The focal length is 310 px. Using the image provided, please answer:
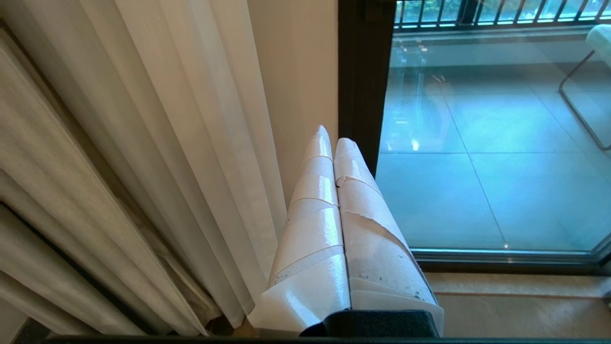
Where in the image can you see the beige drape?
[47, 167]

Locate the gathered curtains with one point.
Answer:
(157, 144)

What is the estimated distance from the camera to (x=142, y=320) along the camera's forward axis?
74.1 centimetres
